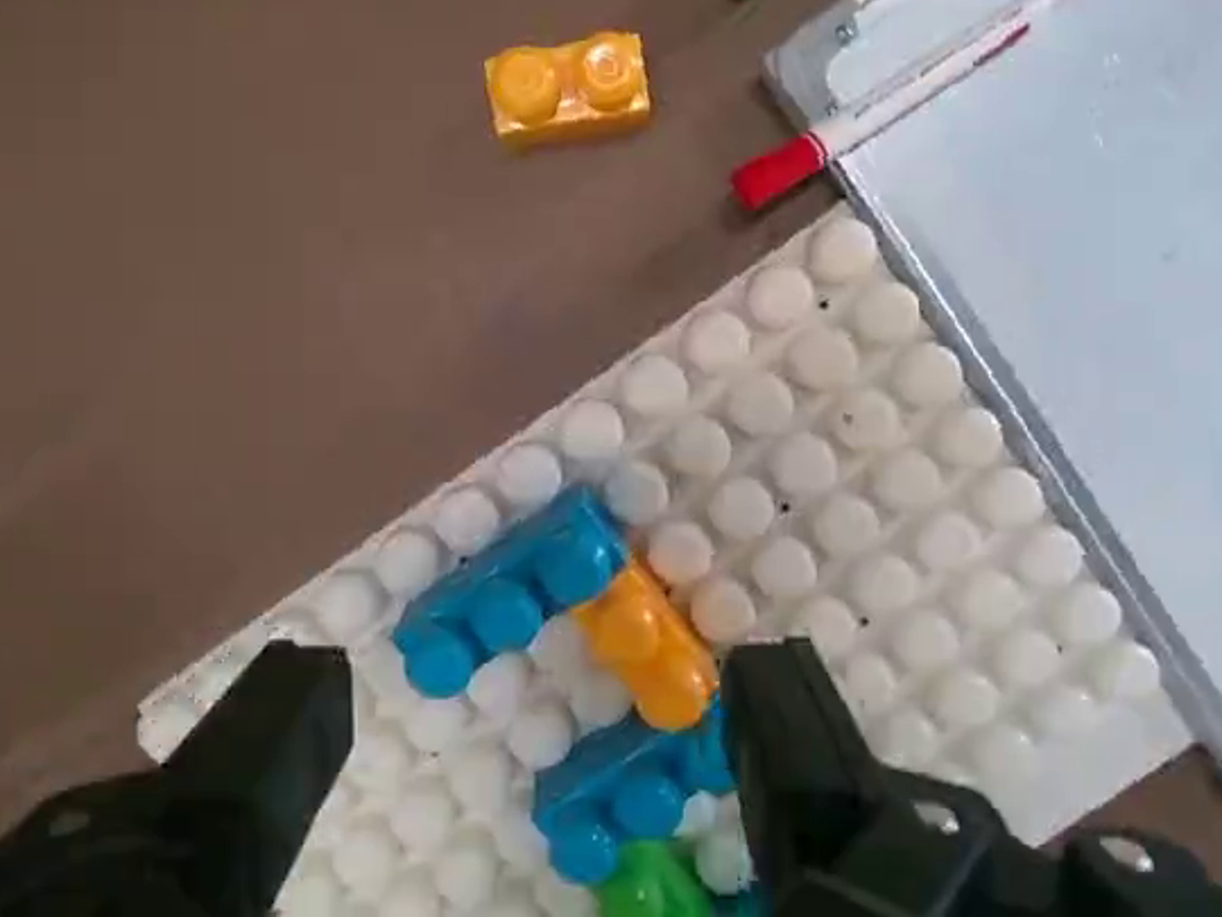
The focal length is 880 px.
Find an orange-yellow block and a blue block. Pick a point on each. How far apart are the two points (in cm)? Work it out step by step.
Orange-yellow block: pixel (580, 89), depth ≈ 33.6 cm
Blue block: pixel (560, 555), depth ≈ 32.6 cm
Gap across the image ≈ 17.7 cm
Depth gap = 33.6 - 32.6 = 1.0 cm
Distance = √(gap across the image² + depth gap²) = √(17.7² + 1.0²) = 17.7 cm
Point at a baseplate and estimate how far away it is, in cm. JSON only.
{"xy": [806, 469], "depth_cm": 36.2}
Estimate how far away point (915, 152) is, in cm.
36.0
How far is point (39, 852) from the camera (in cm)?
8.5
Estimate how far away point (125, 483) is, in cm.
39.8
